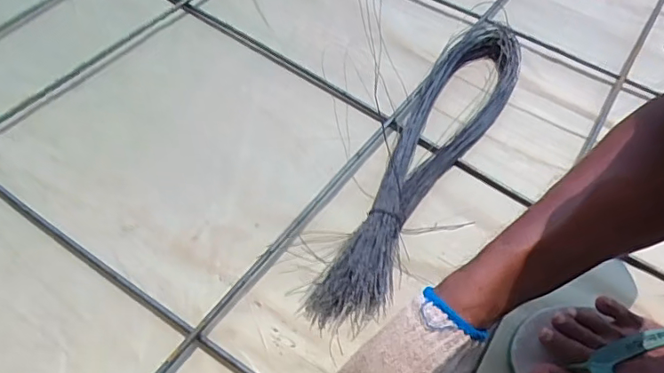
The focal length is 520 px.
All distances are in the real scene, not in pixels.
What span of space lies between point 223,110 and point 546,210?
388mm

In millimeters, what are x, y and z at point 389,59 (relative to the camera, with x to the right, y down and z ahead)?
(75, -164, 678)

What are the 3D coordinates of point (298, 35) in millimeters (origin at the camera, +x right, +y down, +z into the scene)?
(-44, -199, 690)

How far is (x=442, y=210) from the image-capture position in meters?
0.567

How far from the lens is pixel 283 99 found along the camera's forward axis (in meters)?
0.641

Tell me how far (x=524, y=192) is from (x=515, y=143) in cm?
6.7

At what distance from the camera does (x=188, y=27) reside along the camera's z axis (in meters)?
0.676

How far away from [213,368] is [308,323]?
3.72 inches

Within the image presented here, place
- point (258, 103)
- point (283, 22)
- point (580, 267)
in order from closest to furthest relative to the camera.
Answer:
point (580, 267), point (258, 103), point (283, 22)

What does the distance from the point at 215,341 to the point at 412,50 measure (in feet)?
1.466

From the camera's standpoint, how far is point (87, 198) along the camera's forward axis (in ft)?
1.807

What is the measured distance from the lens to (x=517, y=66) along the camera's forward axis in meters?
0.673

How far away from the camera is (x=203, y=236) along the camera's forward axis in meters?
0.539

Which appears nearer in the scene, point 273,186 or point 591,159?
point 591,159

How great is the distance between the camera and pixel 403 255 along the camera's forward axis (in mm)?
535

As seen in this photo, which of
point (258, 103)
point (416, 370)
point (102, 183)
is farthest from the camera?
point (258, 103)

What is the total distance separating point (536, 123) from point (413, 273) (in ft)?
0.850

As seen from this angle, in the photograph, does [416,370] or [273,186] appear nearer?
[416,370]

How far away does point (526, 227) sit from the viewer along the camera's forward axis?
37.5 cm

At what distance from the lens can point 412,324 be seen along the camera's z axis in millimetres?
352

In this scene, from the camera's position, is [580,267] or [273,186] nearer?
[580,267]

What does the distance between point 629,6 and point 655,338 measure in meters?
0.525

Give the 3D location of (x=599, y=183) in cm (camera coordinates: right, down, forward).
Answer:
(18.8, -0.2, 36.8)
